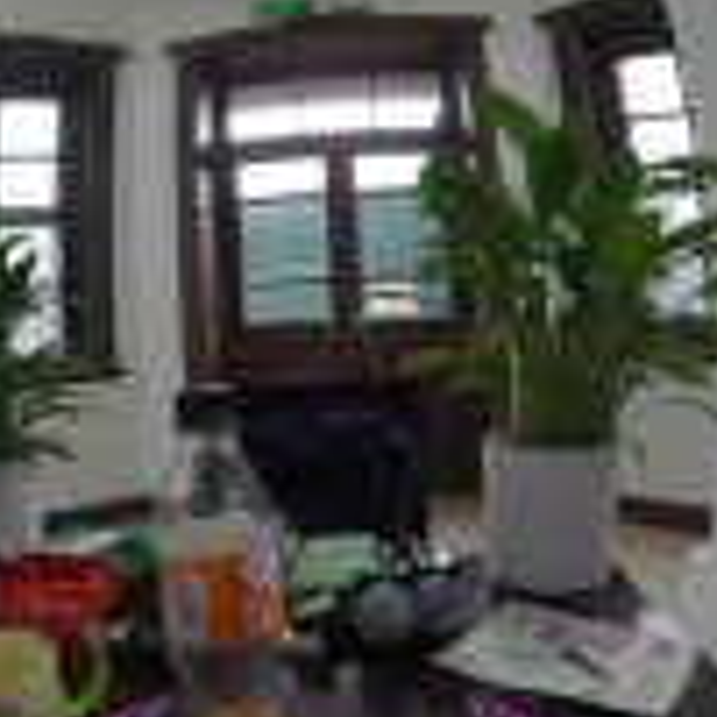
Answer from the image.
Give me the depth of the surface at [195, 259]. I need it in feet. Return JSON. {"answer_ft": 11.0}
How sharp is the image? It is blurry and low-resolution throughout.
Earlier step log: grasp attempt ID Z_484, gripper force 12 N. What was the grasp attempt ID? Z_484
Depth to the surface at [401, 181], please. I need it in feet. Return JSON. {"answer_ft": 11.9}
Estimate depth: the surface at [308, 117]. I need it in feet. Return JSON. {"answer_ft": 11.9}
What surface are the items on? A dark, glossy tabletop
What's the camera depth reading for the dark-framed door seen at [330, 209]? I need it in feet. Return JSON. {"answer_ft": 12.0}
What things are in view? A plastic bottle, potted plants, a mug, a red container, a printed sheet, two round grey objects, a black chair, a door and windows.
